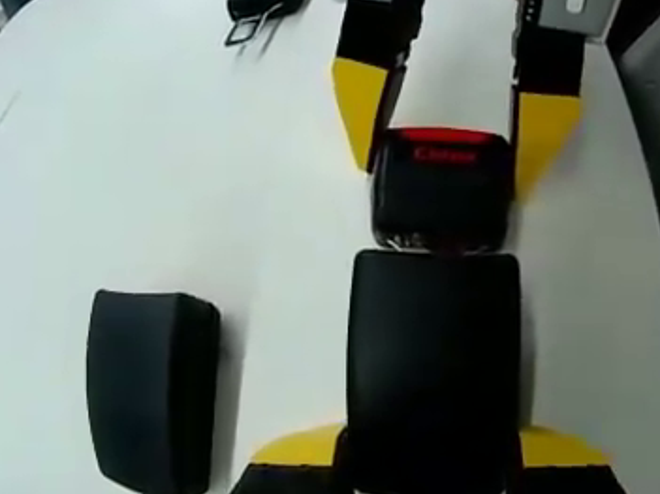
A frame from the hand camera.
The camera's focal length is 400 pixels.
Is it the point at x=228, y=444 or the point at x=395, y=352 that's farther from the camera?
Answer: The point at x=228, y=444.
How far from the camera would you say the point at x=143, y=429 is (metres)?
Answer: 0.117 m.
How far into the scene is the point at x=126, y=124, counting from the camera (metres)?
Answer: 0.224 m.
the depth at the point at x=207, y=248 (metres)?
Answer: 0.170 m.
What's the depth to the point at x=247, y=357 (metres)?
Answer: 0.146 m.
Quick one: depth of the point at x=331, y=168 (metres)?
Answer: 0.172 m.
